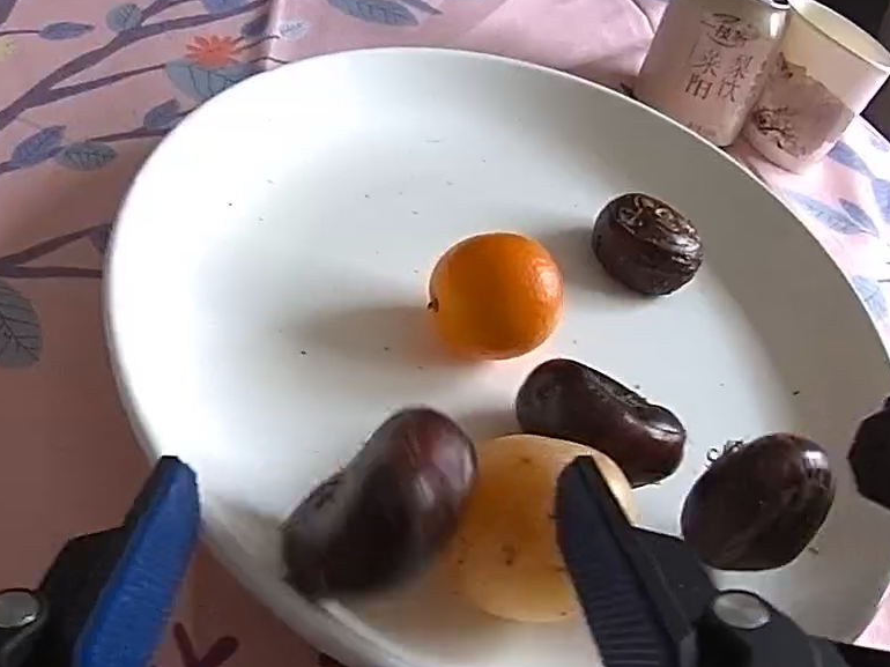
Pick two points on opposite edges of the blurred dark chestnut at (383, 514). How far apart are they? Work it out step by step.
Physical size ≈ 2.4 cm
Edge pixels: (341, 470), (430, 563)
Size in the image = √((430 − 341)² + (563 − 470)²) = 129 px
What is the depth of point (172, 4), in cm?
33.4
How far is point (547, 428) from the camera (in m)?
0.16
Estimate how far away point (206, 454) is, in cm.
15.0
